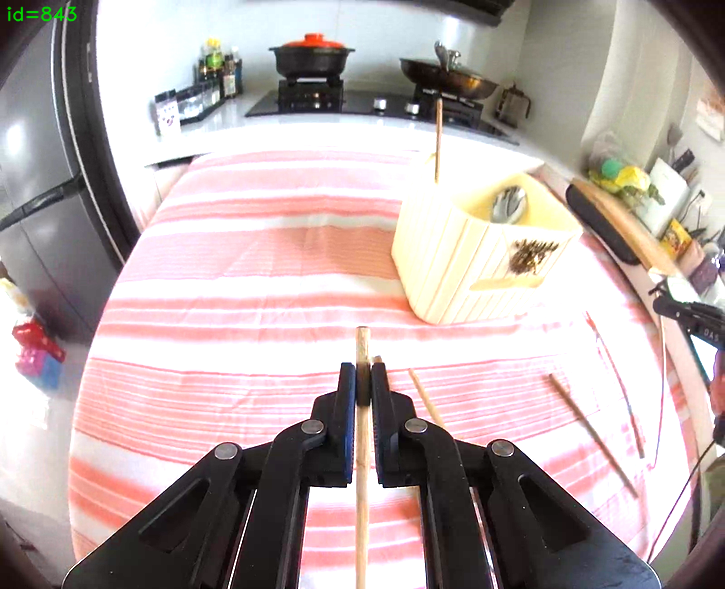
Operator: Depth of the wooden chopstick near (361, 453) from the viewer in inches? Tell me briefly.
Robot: Maybe 4.8 inches.
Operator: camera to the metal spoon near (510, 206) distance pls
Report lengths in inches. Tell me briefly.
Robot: 11.3 inches, roughly.
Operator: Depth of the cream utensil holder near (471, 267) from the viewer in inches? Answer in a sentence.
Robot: I'd estimate 8.3 inches.
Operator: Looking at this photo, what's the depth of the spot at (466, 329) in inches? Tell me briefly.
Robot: Roughly 10.7 inches from the viewpoint.
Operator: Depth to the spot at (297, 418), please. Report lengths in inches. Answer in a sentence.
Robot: It's roughly 7.9 inches from the lens.
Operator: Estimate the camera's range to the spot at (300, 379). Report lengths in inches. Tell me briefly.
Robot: Maybe 8.7 inches.
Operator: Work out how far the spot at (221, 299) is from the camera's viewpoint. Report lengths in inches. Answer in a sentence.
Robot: Its depth is about 10.2 inches.
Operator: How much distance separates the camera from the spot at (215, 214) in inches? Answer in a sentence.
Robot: I'd estimate 13.6 inches.
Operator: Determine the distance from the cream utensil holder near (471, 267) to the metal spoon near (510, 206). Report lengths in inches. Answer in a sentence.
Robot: They're about 5.8 inches apart.
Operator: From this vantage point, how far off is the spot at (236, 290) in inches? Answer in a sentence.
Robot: That's 10.6 inches.
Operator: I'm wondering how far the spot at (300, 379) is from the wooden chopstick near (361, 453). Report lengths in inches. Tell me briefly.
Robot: About 4.4 inches.
